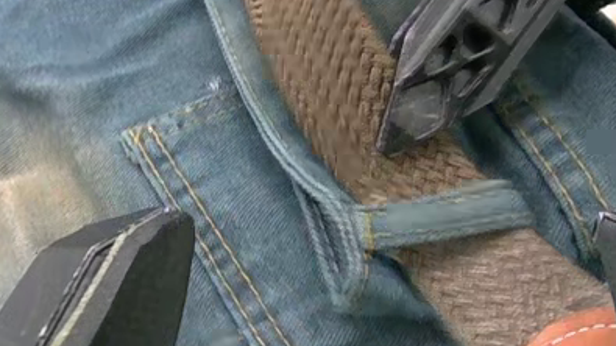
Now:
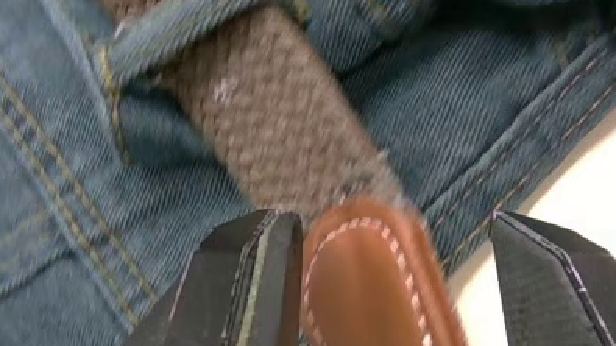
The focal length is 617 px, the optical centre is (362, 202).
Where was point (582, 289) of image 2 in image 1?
on the gripper
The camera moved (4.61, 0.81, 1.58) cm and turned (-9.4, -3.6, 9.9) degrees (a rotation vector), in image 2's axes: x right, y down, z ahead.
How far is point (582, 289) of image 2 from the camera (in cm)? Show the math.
Match in image 1: it moves with the camera, so can't triangulate
Estimated depth: about 7.0 cm
